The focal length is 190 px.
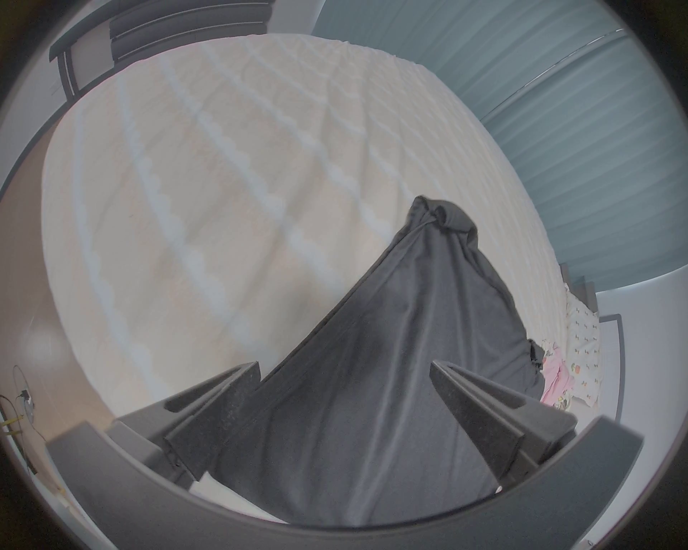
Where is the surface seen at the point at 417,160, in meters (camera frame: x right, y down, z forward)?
(0.112, -0.172, 0.243)

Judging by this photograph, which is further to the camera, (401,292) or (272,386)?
(401,292)

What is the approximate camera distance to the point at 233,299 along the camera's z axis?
0.385 ft

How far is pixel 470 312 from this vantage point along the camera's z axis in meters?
0.205

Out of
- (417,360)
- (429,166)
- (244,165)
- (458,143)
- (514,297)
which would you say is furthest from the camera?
(458,143)

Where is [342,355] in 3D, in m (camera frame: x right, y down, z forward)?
(0.000, 0.062, 0.136)

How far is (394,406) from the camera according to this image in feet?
0.468

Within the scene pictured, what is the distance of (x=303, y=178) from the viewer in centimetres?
15.8

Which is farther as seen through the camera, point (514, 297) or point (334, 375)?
point (514, 297)

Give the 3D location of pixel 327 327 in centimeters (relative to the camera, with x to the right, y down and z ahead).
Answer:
(-1.2, 4.0, 13.8)

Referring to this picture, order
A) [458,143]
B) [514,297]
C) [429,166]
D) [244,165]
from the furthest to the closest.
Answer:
[458,143] → [514,297] → [429,166] → [244,165]

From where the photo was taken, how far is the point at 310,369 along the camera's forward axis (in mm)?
125

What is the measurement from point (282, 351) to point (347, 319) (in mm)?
55

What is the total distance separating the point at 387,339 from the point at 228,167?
20.5 cm

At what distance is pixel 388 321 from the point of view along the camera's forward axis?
0.159m

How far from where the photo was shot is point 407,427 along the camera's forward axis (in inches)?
5.64

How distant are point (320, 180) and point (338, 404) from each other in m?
0.194

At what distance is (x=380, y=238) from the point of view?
0.177 m

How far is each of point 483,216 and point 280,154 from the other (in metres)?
0.363

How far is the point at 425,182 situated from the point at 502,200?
361mm

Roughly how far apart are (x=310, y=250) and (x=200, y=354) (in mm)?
111

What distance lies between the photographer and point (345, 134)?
0.193 m

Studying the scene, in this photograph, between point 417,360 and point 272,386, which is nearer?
point 272,386
